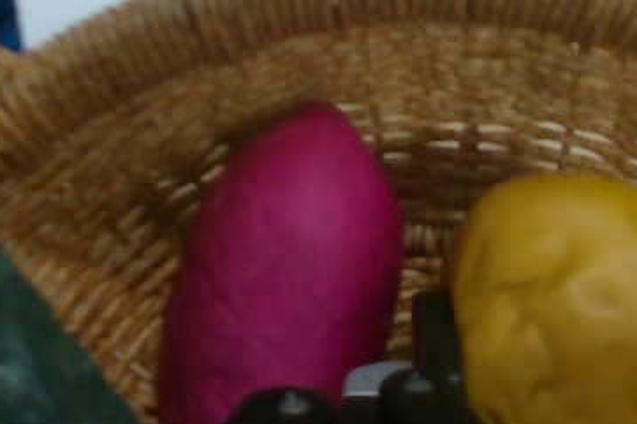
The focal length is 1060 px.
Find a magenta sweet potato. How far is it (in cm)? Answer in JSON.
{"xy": [284, 263], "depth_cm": 20.9}
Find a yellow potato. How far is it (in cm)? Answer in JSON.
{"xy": [593, 263], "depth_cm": 16.1}
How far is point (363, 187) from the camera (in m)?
0.217
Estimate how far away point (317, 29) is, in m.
0.204
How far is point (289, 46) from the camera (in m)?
0.208
